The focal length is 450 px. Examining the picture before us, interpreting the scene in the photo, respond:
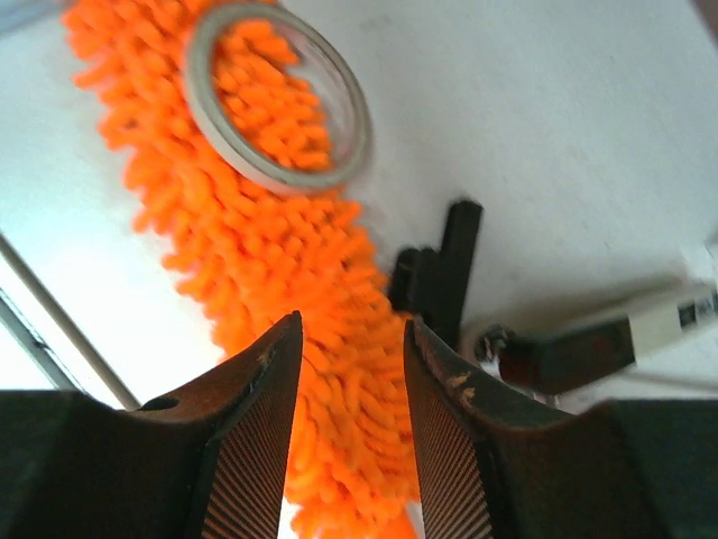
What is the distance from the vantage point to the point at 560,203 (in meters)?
0.27

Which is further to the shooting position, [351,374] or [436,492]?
[351,374]

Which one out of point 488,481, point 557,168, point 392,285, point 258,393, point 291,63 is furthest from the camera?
point 557,168

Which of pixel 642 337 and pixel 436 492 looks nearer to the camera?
pixel 436 492

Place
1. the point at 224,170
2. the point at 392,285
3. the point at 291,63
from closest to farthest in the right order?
the point at 224,170 → the point at 291,63 → the point at 392,285

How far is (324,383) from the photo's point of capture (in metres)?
0.20

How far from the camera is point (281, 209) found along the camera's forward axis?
195 mm

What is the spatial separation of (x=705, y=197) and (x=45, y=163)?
1.267 feet

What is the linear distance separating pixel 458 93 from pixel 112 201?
19.4cm

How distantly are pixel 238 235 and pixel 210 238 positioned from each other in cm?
1.3

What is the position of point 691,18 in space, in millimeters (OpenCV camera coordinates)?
(215, -165, 285)

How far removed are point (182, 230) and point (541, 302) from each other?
0.667ft

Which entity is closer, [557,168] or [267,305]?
[267,305]

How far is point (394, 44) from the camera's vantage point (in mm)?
246

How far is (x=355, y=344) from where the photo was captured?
20.9 centimetres

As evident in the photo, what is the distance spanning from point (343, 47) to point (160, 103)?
0.345 ft

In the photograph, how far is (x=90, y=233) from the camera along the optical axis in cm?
21.6

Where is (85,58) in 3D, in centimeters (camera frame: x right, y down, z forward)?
(-12.1, -9.5, 19.5)

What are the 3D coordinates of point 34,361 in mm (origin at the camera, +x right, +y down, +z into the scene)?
(-155, 42, 211)

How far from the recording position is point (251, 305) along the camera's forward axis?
0.653ft

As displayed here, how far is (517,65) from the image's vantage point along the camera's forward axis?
10.28 inches

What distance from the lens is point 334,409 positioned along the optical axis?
202mm

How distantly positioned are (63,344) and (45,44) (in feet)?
0.47
